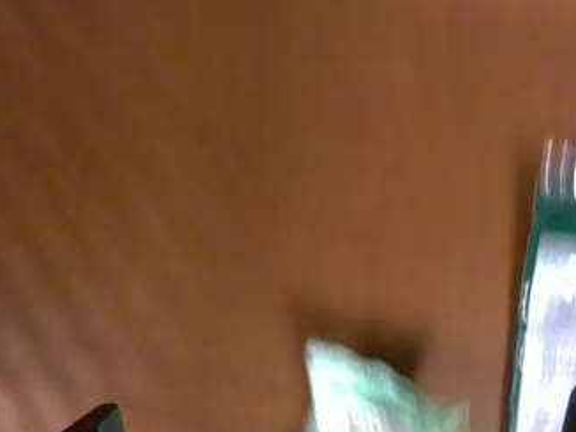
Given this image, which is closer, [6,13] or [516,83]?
[516,83]

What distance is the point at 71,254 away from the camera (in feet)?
1.028

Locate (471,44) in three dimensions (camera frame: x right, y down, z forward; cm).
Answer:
(9.0, -8.4, 27.7)

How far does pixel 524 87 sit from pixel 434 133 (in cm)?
4.9

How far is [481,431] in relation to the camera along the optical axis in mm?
278

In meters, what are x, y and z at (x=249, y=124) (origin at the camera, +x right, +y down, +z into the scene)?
(-0.019, -0.047, 0.296)

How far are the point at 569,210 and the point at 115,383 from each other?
250 mm

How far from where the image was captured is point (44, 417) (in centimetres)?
31.7

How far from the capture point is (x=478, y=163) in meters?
0.277

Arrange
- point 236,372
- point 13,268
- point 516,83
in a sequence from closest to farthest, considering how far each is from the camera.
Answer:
point 516,83
point 236,372
point 13,268

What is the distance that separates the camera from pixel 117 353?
1.016 feet

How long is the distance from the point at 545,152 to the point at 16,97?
0.276m

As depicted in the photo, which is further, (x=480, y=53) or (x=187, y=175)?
(x=187, y=175)

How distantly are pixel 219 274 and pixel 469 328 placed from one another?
13.0cm

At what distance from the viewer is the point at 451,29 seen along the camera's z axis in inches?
10.98

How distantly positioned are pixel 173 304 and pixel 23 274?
0.085 meters

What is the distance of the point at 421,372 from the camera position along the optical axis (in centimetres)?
28.3

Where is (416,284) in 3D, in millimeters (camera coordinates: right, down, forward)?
(65, 35, 283)

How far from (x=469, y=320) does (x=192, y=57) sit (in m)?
0.194

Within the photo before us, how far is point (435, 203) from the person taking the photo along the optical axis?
281 mm

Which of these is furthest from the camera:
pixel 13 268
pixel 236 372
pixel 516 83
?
pixel 13 268

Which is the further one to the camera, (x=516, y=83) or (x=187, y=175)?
(x=187, y=175)

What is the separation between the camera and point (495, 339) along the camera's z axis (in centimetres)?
27.6
